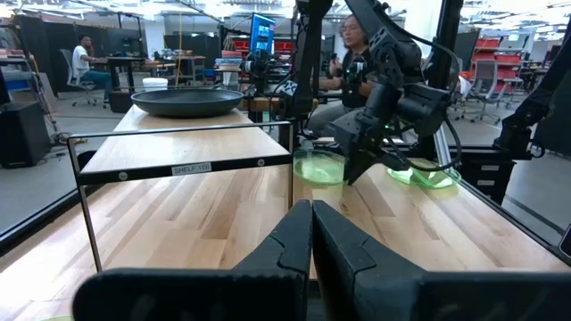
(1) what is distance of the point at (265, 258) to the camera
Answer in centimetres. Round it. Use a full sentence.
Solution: The distance between the lens and the point at (265, 258) is 6 cm.
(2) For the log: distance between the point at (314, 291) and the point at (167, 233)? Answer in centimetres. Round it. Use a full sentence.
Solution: distance from the point at (314, 291) to the point at (167, 233) is roughly 23 cm
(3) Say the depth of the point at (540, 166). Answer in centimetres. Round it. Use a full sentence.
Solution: In camera coordinates, the point at (540, 166) has a depth of 310 cm.
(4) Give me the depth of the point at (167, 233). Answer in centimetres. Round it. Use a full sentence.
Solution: The photo places the point at (167, 233) at a depth of 42 cm.
